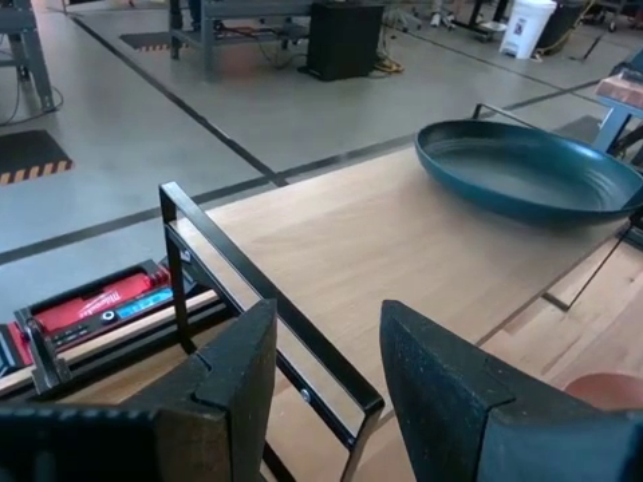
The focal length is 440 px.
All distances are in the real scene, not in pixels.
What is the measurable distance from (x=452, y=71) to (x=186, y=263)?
4.89 meters

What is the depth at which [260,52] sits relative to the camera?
4220 millimetres

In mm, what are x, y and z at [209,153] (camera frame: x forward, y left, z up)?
(2544, 666, 521)

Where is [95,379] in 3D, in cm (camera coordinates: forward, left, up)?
(35.4, 19.2, -11.8)

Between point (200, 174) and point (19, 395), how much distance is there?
2.13 metres

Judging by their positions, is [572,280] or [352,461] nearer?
[352,461]

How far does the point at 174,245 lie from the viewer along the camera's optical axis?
1.019 ft

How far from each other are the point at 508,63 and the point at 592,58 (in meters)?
1.28

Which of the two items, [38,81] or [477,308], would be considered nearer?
[477,308]

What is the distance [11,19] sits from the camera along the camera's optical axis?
228.6cm

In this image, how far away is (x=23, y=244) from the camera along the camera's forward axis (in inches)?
66.58

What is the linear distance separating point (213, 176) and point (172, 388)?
239.9 cm

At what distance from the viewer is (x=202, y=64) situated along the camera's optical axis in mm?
3756

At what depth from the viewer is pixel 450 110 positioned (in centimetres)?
373.1

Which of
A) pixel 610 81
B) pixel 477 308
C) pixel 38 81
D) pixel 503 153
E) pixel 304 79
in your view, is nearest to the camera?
pixel 477 308

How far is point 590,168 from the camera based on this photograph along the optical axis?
1.411ft

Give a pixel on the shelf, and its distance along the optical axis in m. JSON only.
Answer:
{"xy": [401, 234], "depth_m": 0.342}

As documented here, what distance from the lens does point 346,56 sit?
383.0 cm
